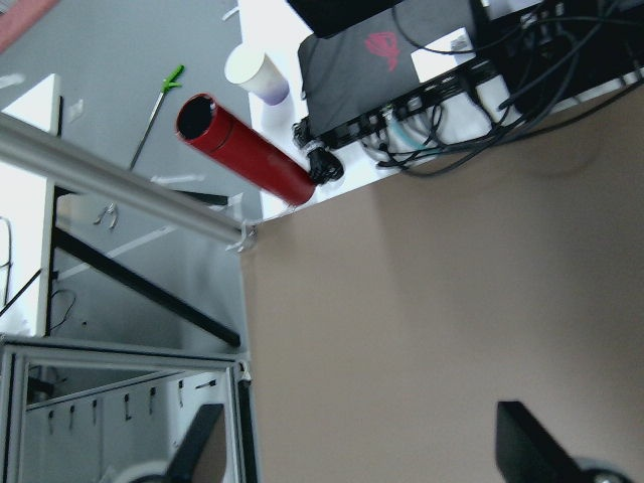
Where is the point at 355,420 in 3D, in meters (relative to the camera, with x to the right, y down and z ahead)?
(0.039, 0.205, 0.546)

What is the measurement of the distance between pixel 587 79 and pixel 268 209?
43.8cm

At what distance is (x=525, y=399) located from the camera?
0.459m

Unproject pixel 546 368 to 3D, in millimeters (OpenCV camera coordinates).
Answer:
(220, 122, 458)

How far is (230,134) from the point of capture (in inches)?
21.89

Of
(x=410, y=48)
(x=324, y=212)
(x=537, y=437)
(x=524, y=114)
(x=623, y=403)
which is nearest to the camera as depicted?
(x=537, y=437)

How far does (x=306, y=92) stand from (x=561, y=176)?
0.345 m

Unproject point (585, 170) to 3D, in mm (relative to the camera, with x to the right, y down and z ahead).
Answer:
(282, -79, 502)

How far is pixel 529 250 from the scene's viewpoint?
0.499 metres

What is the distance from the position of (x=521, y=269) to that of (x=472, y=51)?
25.0 cm

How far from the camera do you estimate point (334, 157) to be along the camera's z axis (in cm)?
65.2

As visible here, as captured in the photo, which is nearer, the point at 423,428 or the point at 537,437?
the point at 537,437

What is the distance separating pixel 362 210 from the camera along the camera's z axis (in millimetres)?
621

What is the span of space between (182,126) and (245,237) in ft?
0.626

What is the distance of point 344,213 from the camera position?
0.634 metres

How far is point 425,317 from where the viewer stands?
53.5cm

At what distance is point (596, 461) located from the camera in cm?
41.1

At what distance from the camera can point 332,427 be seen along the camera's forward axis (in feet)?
1.829

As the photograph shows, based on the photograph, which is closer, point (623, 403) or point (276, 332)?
point (623, 403)

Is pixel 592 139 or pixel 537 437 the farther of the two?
pixel 592 139

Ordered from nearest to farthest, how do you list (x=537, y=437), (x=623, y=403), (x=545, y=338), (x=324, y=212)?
(x=537, y=437)
(x=623, y=403)
(x=545, y=338)
(x=324, y=212)

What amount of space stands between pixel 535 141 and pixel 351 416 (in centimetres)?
38.4

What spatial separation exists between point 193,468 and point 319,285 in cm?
51.1
